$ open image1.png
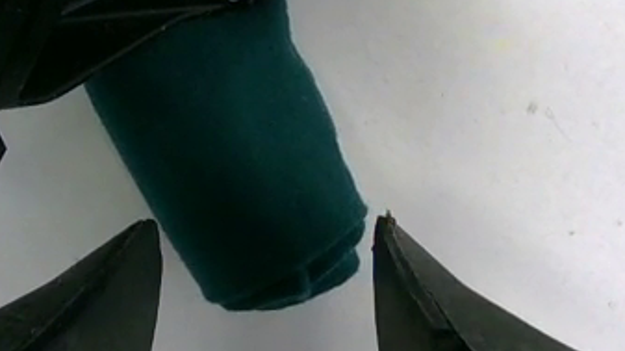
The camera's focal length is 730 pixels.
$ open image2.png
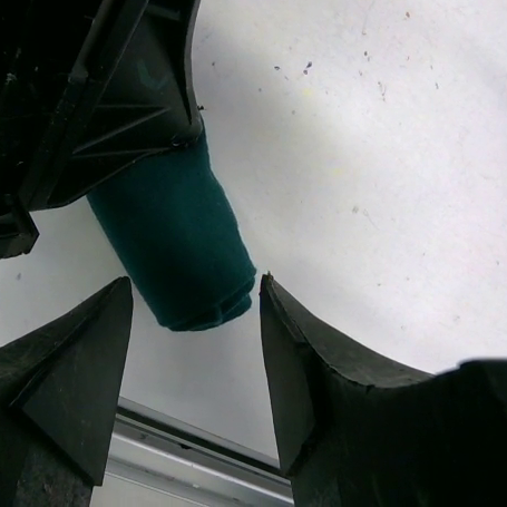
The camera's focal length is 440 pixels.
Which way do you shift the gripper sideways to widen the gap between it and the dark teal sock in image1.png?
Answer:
right
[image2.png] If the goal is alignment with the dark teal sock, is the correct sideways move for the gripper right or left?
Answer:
left
